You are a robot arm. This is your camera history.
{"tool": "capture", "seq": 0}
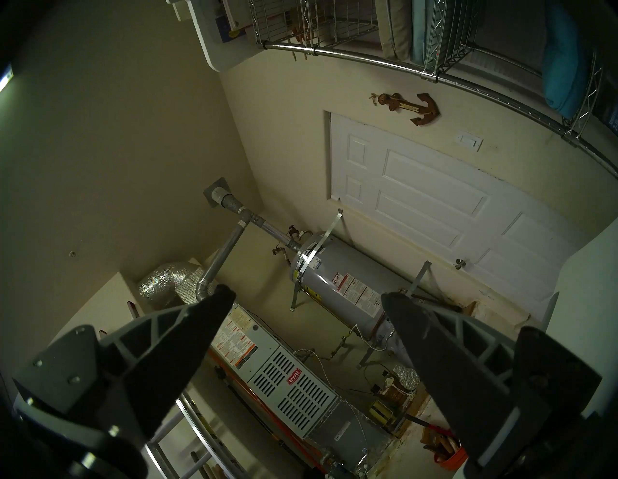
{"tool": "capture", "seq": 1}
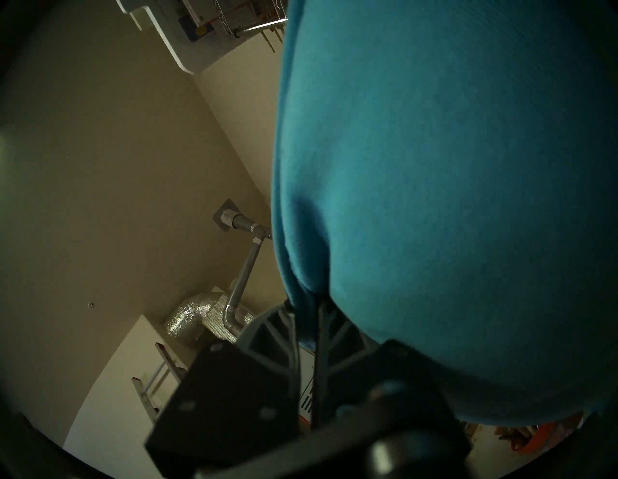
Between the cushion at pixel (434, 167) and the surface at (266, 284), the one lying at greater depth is the surface at (266, 284).
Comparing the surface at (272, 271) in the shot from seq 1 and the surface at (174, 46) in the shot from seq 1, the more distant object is the surface at (272, 271) in the shot from seq 1.
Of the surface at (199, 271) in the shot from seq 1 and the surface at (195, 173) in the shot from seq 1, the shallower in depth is the surface at (195, 173) in the shot from seq 1.
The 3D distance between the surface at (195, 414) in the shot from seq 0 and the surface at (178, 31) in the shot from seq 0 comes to 2.62 meters.
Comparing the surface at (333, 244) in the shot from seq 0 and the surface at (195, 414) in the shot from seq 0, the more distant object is the surface at (333, 244) in the shot from seq 0.
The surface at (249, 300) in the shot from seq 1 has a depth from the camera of 2.64 meters.
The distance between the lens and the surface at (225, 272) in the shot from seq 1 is 2.71 meters.
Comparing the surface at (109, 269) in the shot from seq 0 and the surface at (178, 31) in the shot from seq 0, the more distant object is the surface at (109, 269) in the shot from seq 0.
